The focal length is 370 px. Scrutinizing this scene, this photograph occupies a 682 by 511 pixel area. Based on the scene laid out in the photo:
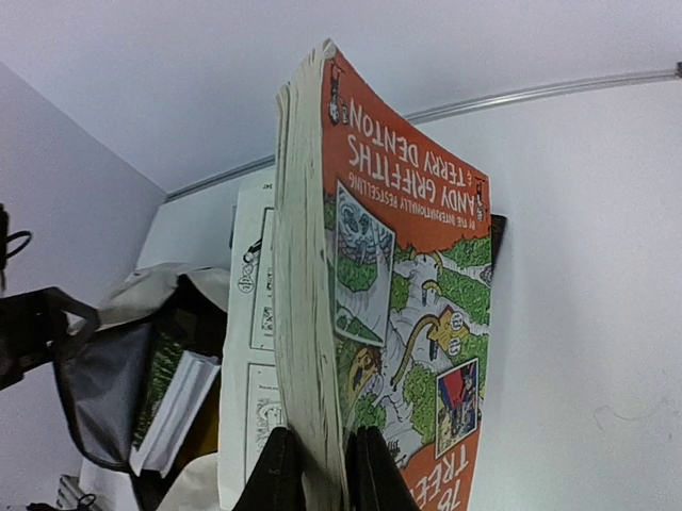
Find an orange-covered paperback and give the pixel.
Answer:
[405,266]

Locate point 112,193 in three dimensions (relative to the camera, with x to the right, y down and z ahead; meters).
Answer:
(-0.540, -0.154, 0.780)

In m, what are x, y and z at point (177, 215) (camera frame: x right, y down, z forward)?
(-0.354, -0.092, 0.781)

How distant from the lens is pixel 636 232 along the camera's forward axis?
0.947 feet

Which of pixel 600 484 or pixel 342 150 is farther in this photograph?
pixel 600 484

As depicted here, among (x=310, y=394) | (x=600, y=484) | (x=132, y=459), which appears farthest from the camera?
(x=132, y=459)

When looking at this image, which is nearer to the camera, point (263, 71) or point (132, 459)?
point (132, 459)

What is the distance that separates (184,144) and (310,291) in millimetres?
744

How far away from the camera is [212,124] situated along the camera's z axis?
65.3cm

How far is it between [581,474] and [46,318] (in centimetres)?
48.4

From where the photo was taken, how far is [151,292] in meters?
0.419

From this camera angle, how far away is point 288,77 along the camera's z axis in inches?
21.03

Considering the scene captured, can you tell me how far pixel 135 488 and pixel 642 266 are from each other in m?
0.605

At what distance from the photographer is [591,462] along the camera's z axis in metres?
0.226

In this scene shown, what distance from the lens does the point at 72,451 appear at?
588 mm

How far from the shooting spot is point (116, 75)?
549 mm

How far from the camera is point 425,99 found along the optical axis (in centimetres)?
52.9

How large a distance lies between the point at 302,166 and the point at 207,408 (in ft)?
1.315
